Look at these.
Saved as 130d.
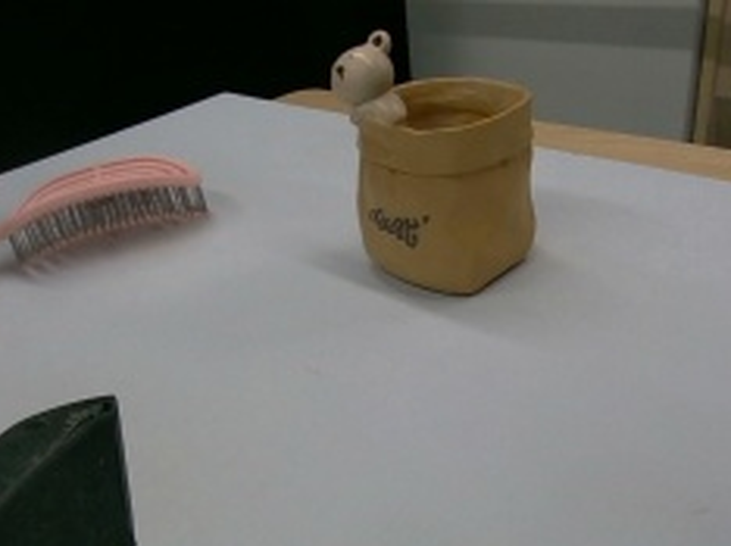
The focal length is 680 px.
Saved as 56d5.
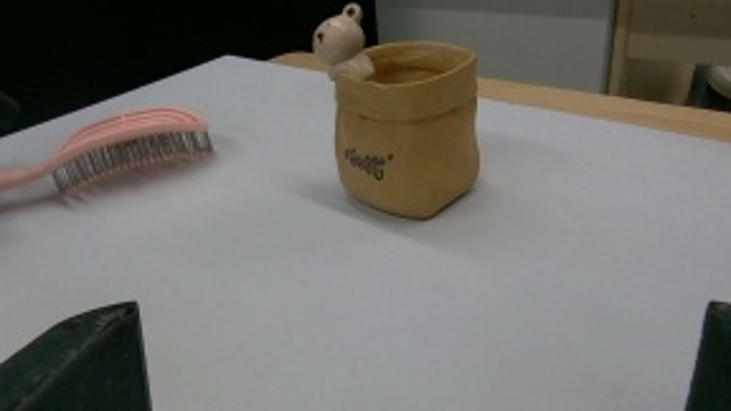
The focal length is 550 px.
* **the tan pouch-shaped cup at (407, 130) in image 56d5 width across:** 3.0 inches
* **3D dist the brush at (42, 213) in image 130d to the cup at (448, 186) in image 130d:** 10.3 inches
